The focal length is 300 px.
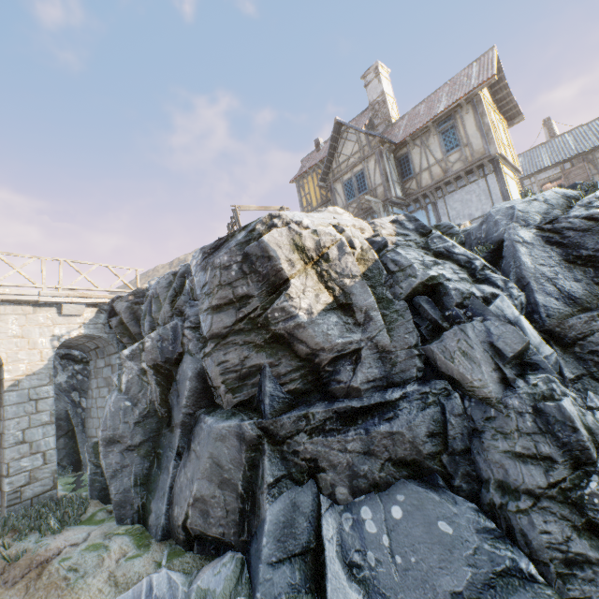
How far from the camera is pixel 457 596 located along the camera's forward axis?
4.15 metres

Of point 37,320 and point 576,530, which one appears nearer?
point 576,530

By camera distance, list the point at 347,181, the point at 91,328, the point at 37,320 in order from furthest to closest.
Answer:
the point at 347,181, the point at 91,328, the point at 37,320

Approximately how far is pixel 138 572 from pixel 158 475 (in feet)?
5.86

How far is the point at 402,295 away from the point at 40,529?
32.4 ft

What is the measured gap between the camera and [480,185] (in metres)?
14.3

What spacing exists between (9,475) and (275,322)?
863 centimetres

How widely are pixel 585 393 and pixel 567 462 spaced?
167 cm

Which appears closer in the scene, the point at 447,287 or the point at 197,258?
the point at 447,287

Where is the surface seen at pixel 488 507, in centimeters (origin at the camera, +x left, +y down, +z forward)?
(-305, 337, 485)

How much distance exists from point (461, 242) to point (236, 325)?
24.3 ft

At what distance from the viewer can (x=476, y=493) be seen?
5.12 m

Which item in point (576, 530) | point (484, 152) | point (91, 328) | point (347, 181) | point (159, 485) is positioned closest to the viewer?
point (576, 530)

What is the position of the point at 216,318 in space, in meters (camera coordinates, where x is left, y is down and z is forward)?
(1.95, 0.45, 7.04)

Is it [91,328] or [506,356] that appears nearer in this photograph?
[506,356]

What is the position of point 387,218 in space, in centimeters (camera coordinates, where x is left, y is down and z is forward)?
(-260, -238, 879)

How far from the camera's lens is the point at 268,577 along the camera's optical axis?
4.91 m

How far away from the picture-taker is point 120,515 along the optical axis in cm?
746

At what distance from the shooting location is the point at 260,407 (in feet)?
20.9

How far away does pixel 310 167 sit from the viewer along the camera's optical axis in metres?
22.2

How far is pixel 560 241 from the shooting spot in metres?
7.34

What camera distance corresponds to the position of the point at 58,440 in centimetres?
1217

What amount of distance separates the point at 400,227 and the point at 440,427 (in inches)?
201
